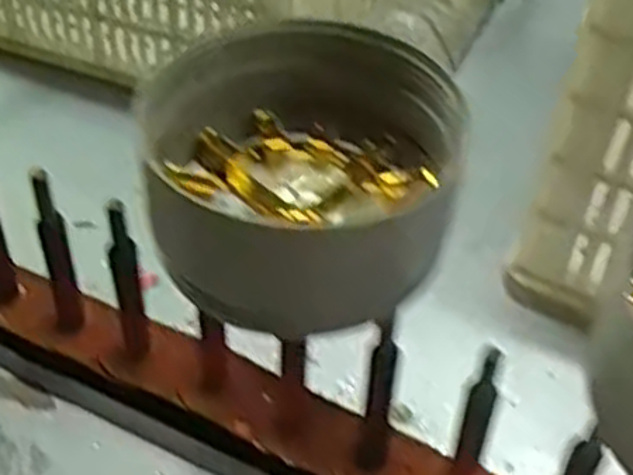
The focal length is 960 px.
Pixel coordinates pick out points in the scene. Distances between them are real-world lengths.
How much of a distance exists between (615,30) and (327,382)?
0.272 metres

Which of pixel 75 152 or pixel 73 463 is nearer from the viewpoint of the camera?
pixel 73 463

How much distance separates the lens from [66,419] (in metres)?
0.594

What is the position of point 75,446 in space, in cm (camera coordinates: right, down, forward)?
(-14.6, 12.6, 57.7)

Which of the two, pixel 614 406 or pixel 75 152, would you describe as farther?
pixel 75 152

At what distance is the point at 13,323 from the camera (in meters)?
0.615

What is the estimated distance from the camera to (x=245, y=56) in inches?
17.19

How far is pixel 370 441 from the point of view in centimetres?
53.4

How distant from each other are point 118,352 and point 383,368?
0.607 ft

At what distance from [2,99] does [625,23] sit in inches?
22.46

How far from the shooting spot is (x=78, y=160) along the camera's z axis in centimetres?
91.6

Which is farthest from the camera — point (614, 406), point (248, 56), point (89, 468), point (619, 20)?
point (89, 468)

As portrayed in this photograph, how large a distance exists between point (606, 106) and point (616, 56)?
32 millimetres

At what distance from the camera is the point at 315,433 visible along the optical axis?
1.803 ft

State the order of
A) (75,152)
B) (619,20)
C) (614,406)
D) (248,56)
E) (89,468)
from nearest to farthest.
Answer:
1. (614,406)
2. (248,56)
3. (619,20)
4. (89,468)
5. (75,152)

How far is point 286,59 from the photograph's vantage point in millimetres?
449

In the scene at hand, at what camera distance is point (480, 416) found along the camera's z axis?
471mm

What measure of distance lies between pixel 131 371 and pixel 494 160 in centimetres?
53.2

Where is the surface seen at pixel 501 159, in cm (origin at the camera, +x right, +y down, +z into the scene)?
(19.1, -8.1, 99.7)

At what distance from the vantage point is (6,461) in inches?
22.26

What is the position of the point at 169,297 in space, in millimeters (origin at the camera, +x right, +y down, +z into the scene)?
(-103, 42, 671)

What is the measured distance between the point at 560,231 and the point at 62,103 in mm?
485

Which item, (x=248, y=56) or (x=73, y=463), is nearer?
(x=248, y=56)
